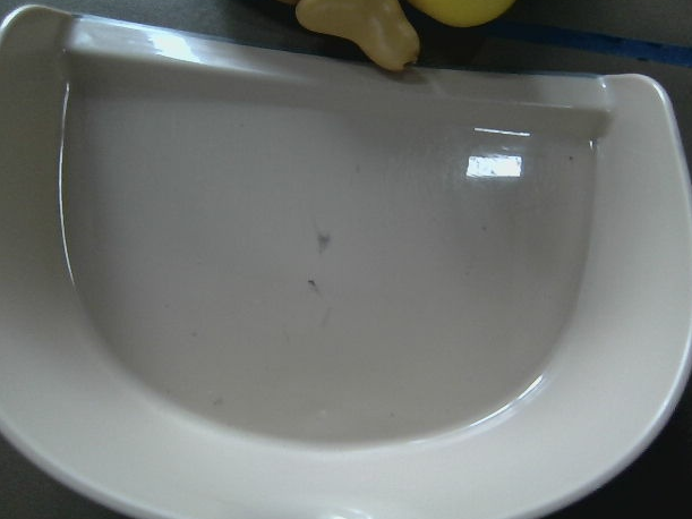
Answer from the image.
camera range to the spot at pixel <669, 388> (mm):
166
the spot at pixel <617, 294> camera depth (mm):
193
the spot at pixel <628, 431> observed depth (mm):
164
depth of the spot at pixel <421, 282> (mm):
197
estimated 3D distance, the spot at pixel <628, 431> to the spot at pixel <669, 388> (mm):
20
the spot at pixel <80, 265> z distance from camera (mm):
185
